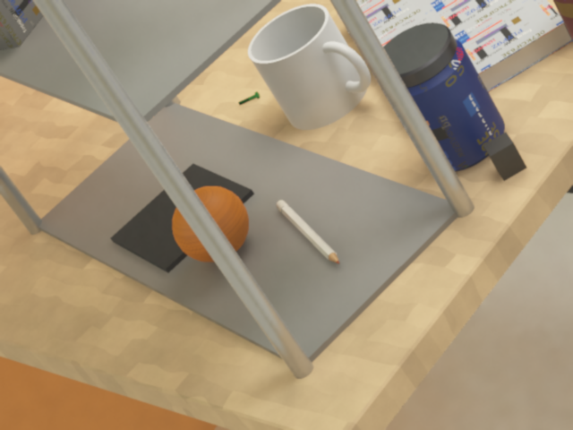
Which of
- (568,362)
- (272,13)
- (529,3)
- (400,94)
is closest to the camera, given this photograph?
(400,94)

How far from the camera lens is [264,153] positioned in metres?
1.687

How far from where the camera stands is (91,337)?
63.28 inches

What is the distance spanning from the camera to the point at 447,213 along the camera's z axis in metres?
1.475

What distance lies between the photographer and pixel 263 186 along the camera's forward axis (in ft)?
5.393

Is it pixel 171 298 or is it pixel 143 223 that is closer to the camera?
pixel 171 298

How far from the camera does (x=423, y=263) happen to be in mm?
1450

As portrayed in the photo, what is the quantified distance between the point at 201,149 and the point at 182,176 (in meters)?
0.440

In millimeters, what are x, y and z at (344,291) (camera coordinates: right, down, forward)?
(47, 62, 1465)

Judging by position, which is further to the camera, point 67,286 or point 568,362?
point 568,362

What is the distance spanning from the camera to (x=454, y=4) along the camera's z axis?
5.538 ft

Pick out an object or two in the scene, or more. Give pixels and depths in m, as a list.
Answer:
- block (505, 156): 1.469 m
- jar (447, 91): 1.471 m

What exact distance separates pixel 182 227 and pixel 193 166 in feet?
0.576

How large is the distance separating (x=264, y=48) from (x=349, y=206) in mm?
226

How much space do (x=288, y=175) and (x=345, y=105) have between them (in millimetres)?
91

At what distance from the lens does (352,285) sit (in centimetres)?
146.6

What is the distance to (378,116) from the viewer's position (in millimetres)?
1648

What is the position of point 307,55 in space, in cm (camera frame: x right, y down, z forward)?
(1.9, -14.4, 163.9)
